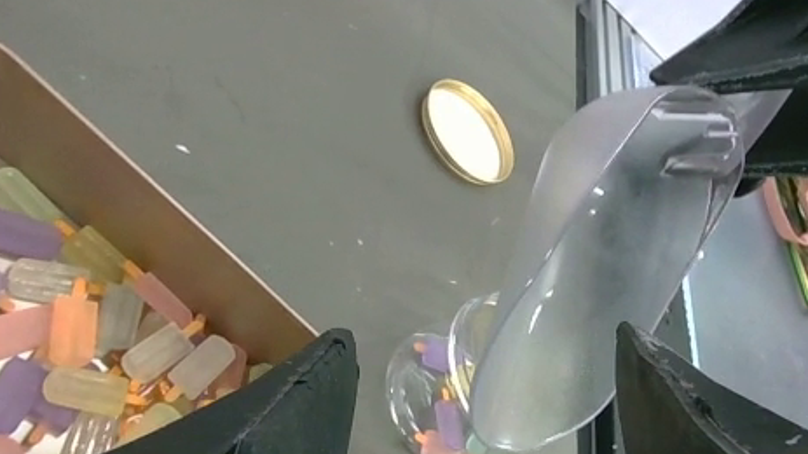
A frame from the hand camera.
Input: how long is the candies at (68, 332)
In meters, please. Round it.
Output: 0.03 m
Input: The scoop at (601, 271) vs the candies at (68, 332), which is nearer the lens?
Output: the scoop
